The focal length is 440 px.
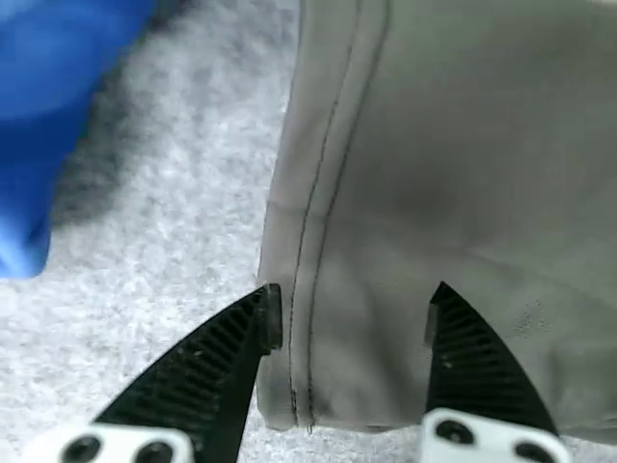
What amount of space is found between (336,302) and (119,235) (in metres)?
0.076

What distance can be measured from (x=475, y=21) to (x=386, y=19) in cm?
2.3

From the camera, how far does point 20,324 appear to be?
0.541ft

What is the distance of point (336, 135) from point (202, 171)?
0.137 ft

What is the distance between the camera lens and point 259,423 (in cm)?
19.6

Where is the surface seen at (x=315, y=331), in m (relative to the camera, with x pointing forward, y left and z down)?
(0.153, -0.007, 0.037)

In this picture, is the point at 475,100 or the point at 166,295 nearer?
the point at 475,100

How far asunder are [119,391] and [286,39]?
6.16 inches

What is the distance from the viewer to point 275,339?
4.78 inches

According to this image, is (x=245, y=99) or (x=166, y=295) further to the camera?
(x=166, y=295)

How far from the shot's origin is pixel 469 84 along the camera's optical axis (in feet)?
0.392

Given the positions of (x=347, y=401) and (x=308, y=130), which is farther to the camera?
(x=347, y=401)

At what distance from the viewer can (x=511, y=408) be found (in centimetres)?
7.9

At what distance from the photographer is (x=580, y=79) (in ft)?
0.391

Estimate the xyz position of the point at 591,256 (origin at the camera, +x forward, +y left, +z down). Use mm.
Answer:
(146, -98, 10)

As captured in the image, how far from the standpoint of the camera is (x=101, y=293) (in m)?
0.158

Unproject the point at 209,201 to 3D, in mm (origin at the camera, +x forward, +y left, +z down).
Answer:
(139, 27, -8)

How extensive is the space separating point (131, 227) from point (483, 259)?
0.115 metres

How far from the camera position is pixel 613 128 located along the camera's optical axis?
0.412ft

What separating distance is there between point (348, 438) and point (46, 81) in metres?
0.186

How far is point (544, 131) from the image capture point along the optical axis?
12.7 centimetres
